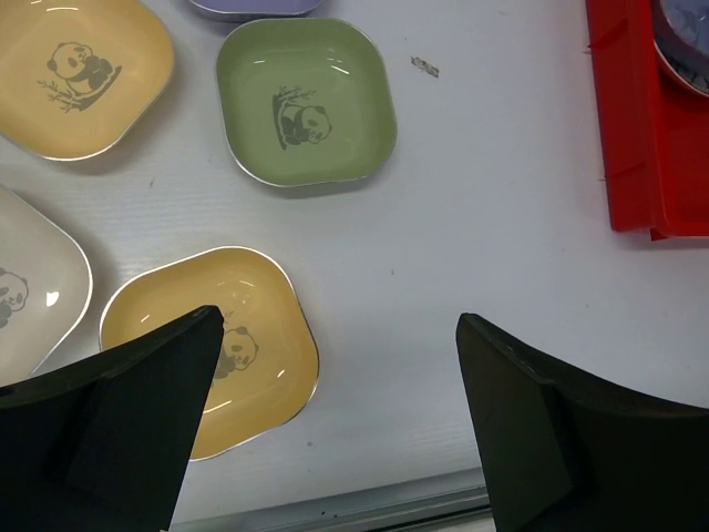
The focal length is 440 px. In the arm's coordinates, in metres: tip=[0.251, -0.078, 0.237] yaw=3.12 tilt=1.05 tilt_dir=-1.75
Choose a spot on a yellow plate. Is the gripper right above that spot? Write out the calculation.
Yellow plate: at (275, 360)
Spot straight below the gripper: (282, 327)
Offset right in the picture ≈ -0.004 m
Offset up in the picture ≈ -0.027 m
Picture right, in the arm's axes = (cos(yaw), sin(yaw)) = (cos(3.12), sin(3.12)) = (-1.000, 0.022)
Picture up, in the arm's axes = (-sin(yaw), cos(yaw)) = (-0.022, -1.000)
Move = offset right × picture right + offset up × picture up = -0.004 × (-1.000, 0.022) + (-0.027) × (-0.022, -1.000) = (0.005, 0.027) m
New position = tip + move = (0.251, -0.078) + (0.005, 0.027) = (0.256, -0.051) m
Distance to move = √(0.005² + 0.027²) = 0.027 m
Lined up (within 0.02 m)? 0.027 ≥ 0.02, so no
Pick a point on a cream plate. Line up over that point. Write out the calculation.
Cream plate: at (33, 288)
Spot straight below the gripper: (282, 327)
Offset right in the picture ≈ -0.186 m
Offset up in the picture ≈ 0.027 m
Picture right, in the arm's axes = (cos(yaw), sin(yaw)) = (cos(3.12), sin(3.12)) = (-1.000, 0.022)
Picture up, in the arm's axes = (-sin(yaw), cos(yaw)) = (-0.022, -1.000)
Move = offset right × picture right + offset up × picture up = -0.186 × (-1.000, 0.022) + 0.027 × (-0.022, -1.000) = (0.185, -0.031) m
New position = tip + move = (0.251, -0.078) + (0.185, -0.031) = (0.436, -0.109) m
Distance to move = √(0.185² + (-0.031)²) = 0.188 m
Already lined up (within 0.02 m)? 0.188 ≥ 0.02, so no
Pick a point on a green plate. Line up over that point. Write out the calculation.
Green plate: at (307, 100)
Spot straight below the gripper: (282, 327)
Offset right in the picture ≈ 0.017 m
Offset up in the picture ≈ 0.202 m
Picture right, in the arm's axes = (cos(yaw), sin(yaw)) = (cos(3.12), sin(3.12)) = (-1.000, 0.022)
Picture up, in the arm's axes = (-sin(yaw), cos(yaw)) = (-0.022, -1.000)
Move = offset right × picture right + offset up × picture up = 0.017 × (-1.000, 0.022) + 0.202 × (-0.022, -1.000) = (-0.021, -0.202) m
New position = tip + move = (0.251, -0.078) + (-0.021, -0.202) = (0.230, -0.280) m
Distance to move = √((-0.021)² + (-0.202)²) = 0.203 m
Already lined up (within 0.02 m)? 0.203 ≥ 0.02, so no
